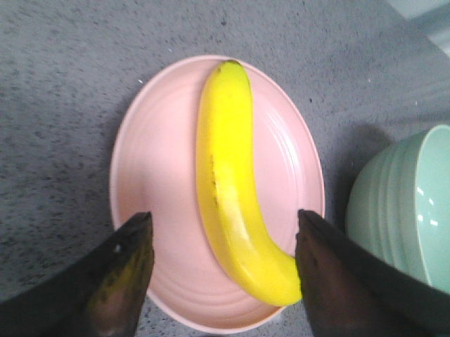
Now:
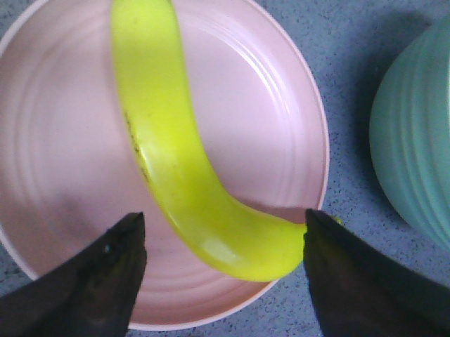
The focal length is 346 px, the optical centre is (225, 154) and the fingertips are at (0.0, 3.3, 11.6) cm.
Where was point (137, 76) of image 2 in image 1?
[223, 132]
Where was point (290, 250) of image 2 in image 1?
[293, 283]
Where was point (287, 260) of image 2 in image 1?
[290, 292]
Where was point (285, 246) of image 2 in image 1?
[291, 278]
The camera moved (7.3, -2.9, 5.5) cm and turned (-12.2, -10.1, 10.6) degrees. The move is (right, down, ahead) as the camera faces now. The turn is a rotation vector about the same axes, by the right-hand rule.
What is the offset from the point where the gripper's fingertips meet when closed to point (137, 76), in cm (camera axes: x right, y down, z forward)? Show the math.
In image 1: (223, 132)
Lens distortion: small
With the camera's turn undone = (223, 132) rotated by (12.2, 10.1, -10.6) degrees = (274, 50)
Shift in x = 274 − 137 = 137 px
Pixels from centre = 274 − 225 = 49 px
Depth = (focal length × move right − pixels from centre × move ahead) ÷ shift = (346 × 7.3 − 49 × 5.5) ÷ 137 = (2525.8 − 269.5) ÷ 137 = 2256.3 ÷ 137 = 16.5 cm
Right of the camera = (x − centre x) × depth ÷ focal length = (137 − 225) × 16.5 ÷ 346 = -4.2 cm
Down from the camera = (y − centre y) × depth ÷ focal length = (76 − 154) × 16.5 ÷ 346 = -3.7 cm
Offset = (right, down, depth) − fingertips = (-4.2, -3.7, 16.5) − (0.0, 3.3, 11.6) = (-4.2, -7.0, 4.9) cm
Would the fingertips close on that exact spot? no
